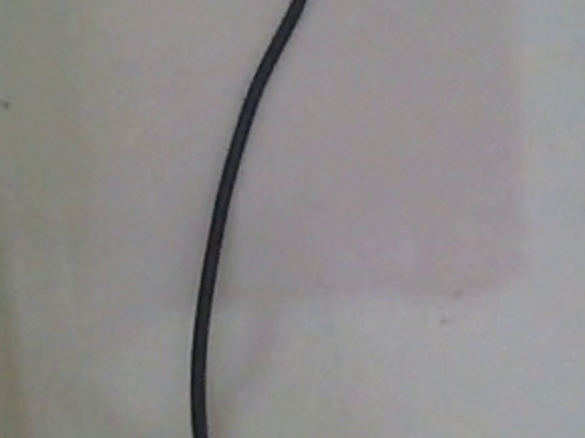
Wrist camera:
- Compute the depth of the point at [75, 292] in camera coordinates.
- 6.6 inches
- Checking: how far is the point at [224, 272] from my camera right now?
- 6.7 inches
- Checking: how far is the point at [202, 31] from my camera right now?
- 7.0 inches
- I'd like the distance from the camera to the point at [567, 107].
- 7.1 inches
